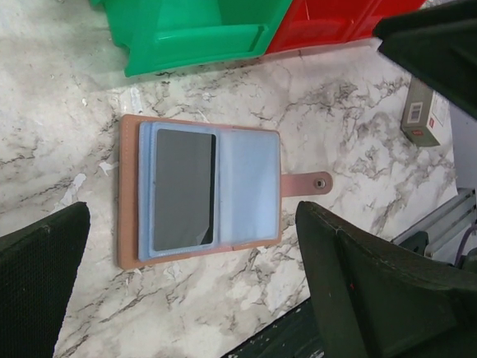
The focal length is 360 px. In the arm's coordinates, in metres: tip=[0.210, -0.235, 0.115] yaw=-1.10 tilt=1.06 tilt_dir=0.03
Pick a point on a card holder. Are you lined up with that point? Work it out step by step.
Card holder: pixel (246, 168)
Where the gripper would land, going straight down: (98, 198)
Offset right in the picture ~ 0.123 m
Offset up in the picture ~ 0.021 m
Picture right, in the arm's axes = (cos(yaw), sin(yaw)) = (cos(-1.10), sin(-1.10)) = (0.454, -0.891)
Picture up, in the arm's axes = (-sin(yaw), cos(yaw)) = (0.891, 0.454)
Move = offset right * picture right + offset up * picture up = 0.123 * (0.454, -0.891) + 0.021 * (0.891, 0.454) = (0.075, -0.100) m
New position = tip + move = (0.210, -0.235) + (0.075, -0.100) = (0.285, -0.335) m
Distance to move = sqrt(0.075**2 + (-0.100)**2) = 0.125 m
Lined up (within 0.02 m)? 0.125 >= 0.02, so no
